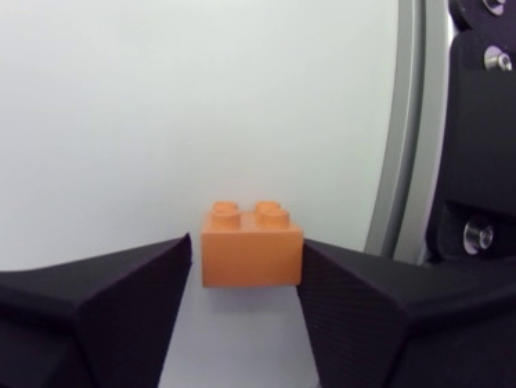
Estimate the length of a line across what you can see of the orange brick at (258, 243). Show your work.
Real span ~ 3.0 cm
Edge pixels: (201, 243), (302, 243)
Apparent span = 302 - 201 = 101 px
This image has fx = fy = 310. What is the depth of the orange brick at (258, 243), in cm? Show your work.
Depth = focal length * real span / apparent span = 310 * 3.0 / 101 = 9.2 cm
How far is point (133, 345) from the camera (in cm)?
6.0
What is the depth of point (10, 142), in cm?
11.6
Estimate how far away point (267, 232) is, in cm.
9.0
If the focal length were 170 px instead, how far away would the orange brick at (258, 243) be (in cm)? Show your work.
Depth = focal length * real span / apparent span = 170 * 3.0 / 101 = 5.0 cm
